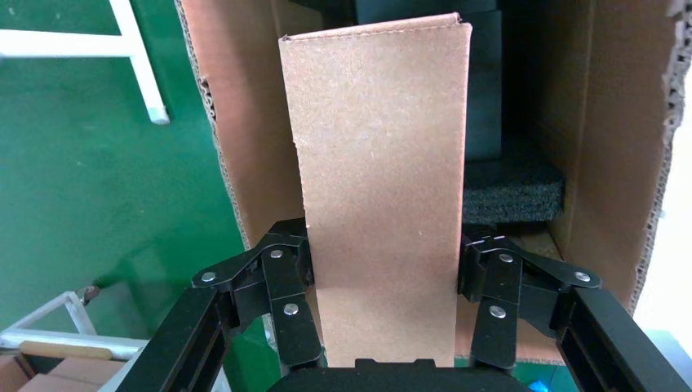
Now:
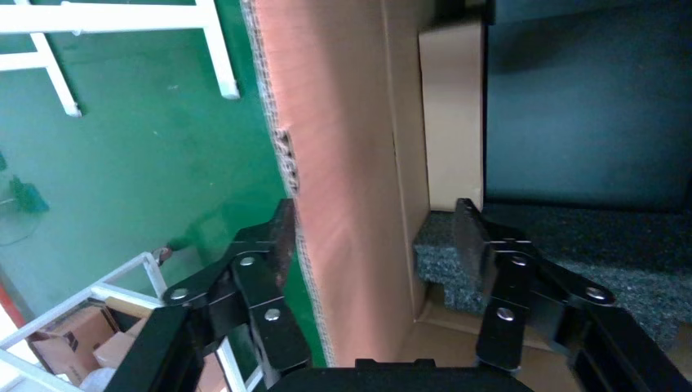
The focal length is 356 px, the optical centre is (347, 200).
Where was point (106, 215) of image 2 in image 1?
[16, 261]
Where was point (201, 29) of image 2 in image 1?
[128, 58]
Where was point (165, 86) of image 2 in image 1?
[88, 117]
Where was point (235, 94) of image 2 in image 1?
[165, 119]
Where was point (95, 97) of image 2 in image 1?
[5, 131]
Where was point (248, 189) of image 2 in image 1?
[181, 215]
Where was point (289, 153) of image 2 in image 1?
[209, 94]
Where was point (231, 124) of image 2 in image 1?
[161, 150]
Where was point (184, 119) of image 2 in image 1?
[111, 149]
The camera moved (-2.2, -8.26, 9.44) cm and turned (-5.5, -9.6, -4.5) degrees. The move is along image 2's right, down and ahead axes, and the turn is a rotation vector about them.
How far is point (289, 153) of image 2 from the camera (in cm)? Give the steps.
Same point in image 1: (209, 94)
Lens distortion: small
Without the rotation = (209, 94) rotated by (5.5, 9.6, 4.5) degrees = (280, 53)
Shift in y = 53 − 153 = -100 px
Pixels from centre = 53 − 200 = -147 px
Depth = (focal length × move down − pixels from centre × move ahead) ÷ shift = (356 × (-8.26) − (-147) × 9.44) ÷ (-100) = (-2940.56 − (-1387.68)) ÷ (-100) = -1552.88 ÷ (-100) = 15.5 cm
